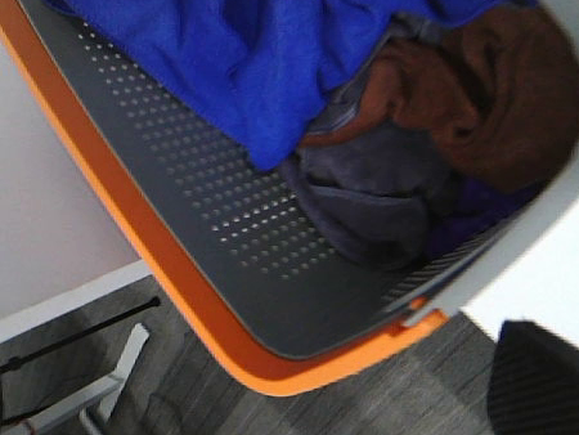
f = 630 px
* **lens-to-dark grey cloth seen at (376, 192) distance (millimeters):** 421
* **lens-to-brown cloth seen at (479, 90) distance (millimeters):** 391
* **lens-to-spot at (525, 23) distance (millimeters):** 365
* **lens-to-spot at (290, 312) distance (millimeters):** 393
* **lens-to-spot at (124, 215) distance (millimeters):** 382
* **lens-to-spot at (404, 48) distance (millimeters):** 407
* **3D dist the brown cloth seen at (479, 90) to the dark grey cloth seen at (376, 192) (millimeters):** 88
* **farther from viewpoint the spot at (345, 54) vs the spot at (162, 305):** spot at (162, 305)
